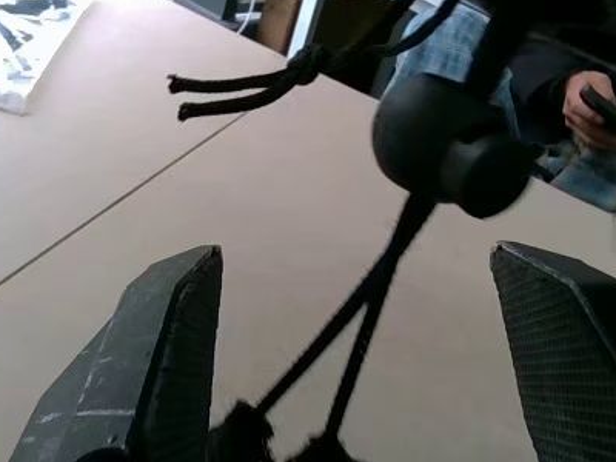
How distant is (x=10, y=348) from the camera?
25.3 cm

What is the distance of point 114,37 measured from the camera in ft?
1.738

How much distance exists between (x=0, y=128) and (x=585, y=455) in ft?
1.270

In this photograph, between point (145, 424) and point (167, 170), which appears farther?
point (167, 170)

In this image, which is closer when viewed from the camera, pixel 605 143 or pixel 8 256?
pixel 8 256

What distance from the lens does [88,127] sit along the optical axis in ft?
1.336

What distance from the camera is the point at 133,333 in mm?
72

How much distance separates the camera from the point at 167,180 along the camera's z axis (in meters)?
0.385

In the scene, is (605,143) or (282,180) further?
(605,143)

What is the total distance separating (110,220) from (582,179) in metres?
0.761

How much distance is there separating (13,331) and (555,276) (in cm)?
24.1

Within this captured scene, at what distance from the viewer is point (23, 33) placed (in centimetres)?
47.9

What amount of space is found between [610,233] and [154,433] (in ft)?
1.948

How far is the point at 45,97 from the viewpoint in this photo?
417 mm

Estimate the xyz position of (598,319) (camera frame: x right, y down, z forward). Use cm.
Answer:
(3.5, 1.1, 7.3)

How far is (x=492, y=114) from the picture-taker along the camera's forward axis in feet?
0.340

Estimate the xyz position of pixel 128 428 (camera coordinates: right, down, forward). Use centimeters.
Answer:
(-1.8, 2.0, 6.0)

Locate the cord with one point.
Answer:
(367, 308)
